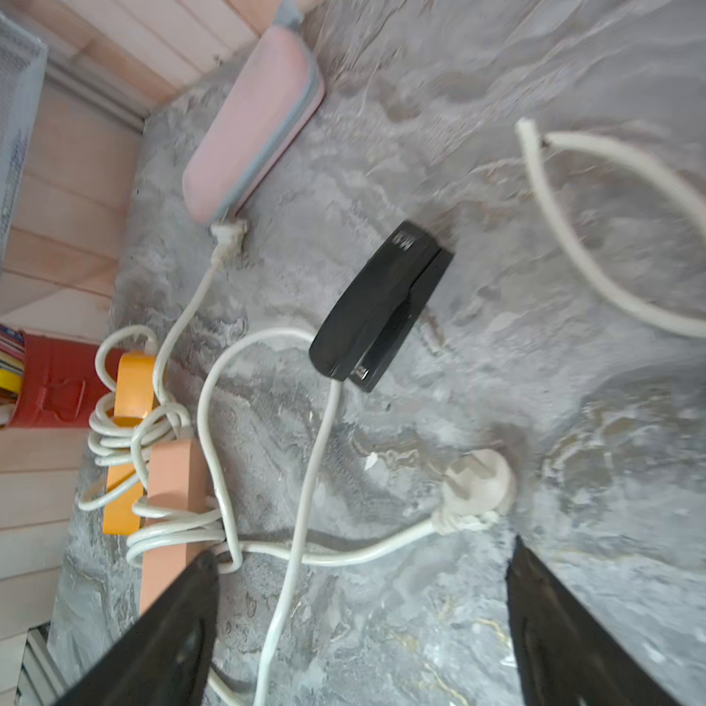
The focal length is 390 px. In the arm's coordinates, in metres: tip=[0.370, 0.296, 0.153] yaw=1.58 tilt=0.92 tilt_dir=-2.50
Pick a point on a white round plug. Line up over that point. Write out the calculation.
White round plug: pixel (478, 482)
Where the gripper would land: (530, 509)
Error right in the picture ~ -0.020 m
Error up in the picture ~ 0.011 m
Picture right, in the arm's axes = (cos(yaw), sin(yaw)) = (cos(1.58), sin(1.58)) = (-0.009, 1.000)
Picture up, in the arm's axes = (-sin(yaw), cos(yaw)) = (-1.000, -0.009)
Move = error right * picture right + error up * picture up = -0.020 * (-0.009, 1.000) + 0.011 * (-1.000, -0.009) = (-0.011, -0.020) m
New position = tip + move = (0.370, 0.296) + (-0.011, -0.020) = (0.359, 0.276) m
Length of the move = sqrt((-0.011)**2 + (-0.020)**2) = 0.023 m
Lined up before moving (within 0.02 m)? 0.023 >= 0.02, so no
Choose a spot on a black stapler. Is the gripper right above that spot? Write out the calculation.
Black stapler: pixel (383, 305)
Where the gripper would land: (530, 509)
Error right in the picture ~ -0.061 m
Error up in the picture ~ 0.102 m
Picture right, in the arm's axes = (cos(yaw), sin(yaw)) = (cos(1.58), sin(1.58)) = (-0.009, 1.000)
Picture up, in the arm's axes = (-sin(yaw), cos(yaw)) = (-1.000, -0.009)
Move = error right * picture right + error up * picture up = -0.061 * (-0.009, 1.000) + 0.102 * (-1.000, -0.009) = (-0.101, -0.062) m
New position = tip + move = (0.370, 0.296) + (-0.101, -0.062) = (0.269, 0.234) m
Length of the move = sqrt((-0.101)**2 + (-0.062)**2) = 0.119 m
Lined up (within 0.02 m)? 0.119 >= 0.02, so no
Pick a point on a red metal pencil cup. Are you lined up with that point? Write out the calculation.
Red metal pencil cup: pixel (55, 384)
Where the gripper would land: (530, 509)
Error right in the picture ~ -0.417 m
Error up in the picture ~ 0.082 m
Picture right, in the arm's axes = (cos(yaw), sin(yaw)) = (cos(1.58), sin(1.58)) = (-0.009, 1.000)
Picture up, in the arm's axes = (-sin(yaw), cos(yaw)) = (-1.000, -0.009)
Move = error right * picture right + error up * picture up = -0.417 * (-0.009, 1.000) + 0.082 * (-1.000, -0.009) = (-0.078, -0.418) m
New position = tip + move = (0.370, 0.296) + (-0.078, -0.418) = (0.292, -0.122) m
Length of the move = sqrt((-0.078)**2 + (-0.418)**2) = 0.425 m
Lined up (within 0.02 m)? 0.425 >= 0.02, so no
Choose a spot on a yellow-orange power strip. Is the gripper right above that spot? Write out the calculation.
Yellow-orange power strip: pixel (135, 373)
Where the gripper would land: (530, 509)
Error right in the picture ~ -0.308 m
Error up in the picture ~ 0.085 m
Picture right, in the arm's axes = (cos(yaw), sin(yaw)) = (cos(1.58), sin(1.58)) = (-0.009, 1.000)
Picture up, in the arm's axes = (-sin(yaw), cos(yaw)) = (-1.000, -0.009)
Move = error right * picture right + error up * picture up = -0.308 * (-0.009, 1.000) + 0.085 * (-1.000, -0.009) = (-0.082, -0.309) m
New position = tip + move = (0.370, 0.296) + (-0.082, -0.309) = (0.288, -0.013) m
Length of the move = sqrt((-0.082)**2 + (-0.309)**2) = 0.320 m
Lined up (within 0.02 m)? 0.320 >= 0.02, so no
